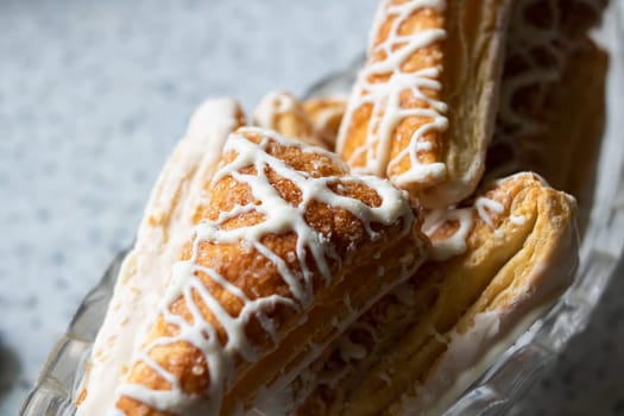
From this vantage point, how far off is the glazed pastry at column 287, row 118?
About 20.5 inches from the camera.
